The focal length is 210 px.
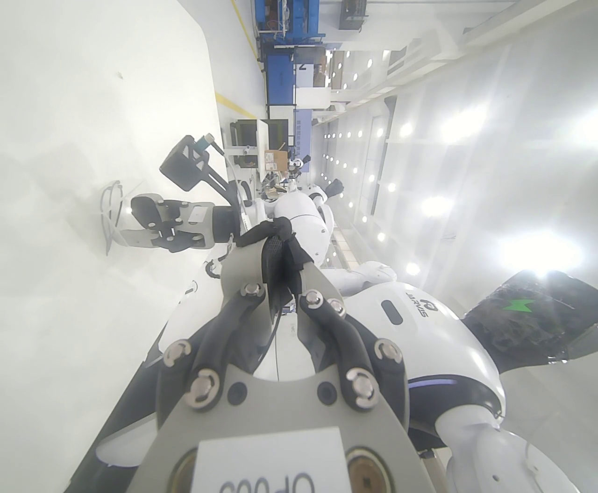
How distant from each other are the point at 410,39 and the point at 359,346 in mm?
6145

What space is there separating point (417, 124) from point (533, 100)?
1968mm

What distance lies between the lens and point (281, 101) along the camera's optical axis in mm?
5491

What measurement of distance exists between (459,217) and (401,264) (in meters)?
1.749

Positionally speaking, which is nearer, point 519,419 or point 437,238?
point 519,419

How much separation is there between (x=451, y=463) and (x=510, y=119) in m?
4.790

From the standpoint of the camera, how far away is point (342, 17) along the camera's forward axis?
389.6 cm

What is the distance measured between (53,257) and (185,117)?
1.419 feet

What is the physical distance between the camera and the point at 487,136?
3.472 m

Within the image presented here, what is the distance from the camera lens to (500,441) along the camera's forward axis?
30.1 cm

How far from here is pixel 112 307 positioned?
296mm

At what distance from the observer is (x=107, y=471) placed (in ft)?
1.889

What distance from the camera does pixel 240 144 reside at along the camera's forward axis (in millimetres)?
2449

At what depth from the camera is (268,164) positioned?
240.8 cm

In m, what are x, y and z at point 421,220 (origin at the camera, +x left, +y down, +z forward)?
(-3.043, -0.564, 4.745)

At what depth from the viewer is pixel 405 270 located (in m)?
5.221

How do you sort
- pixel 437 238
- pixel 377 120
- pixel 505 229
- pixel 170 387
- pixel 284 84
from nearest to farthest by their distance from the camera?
pixel 170 387 < pixel 505 229 < pixel 437 238 < pixel 284 84 < pixel 377 120

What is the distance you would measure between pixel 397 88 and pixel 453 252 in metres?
4.194

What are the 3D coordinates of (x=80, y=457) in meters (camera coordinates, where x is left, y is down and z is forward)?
(0.247, 0.253, 0.248)

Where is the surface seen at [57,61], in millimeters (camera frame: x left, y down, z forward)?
(255, -203, 231)

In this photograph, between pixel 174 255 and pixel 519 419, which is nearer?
pixel 174 255

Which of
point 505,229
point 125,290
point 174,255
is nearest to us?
point 125,290
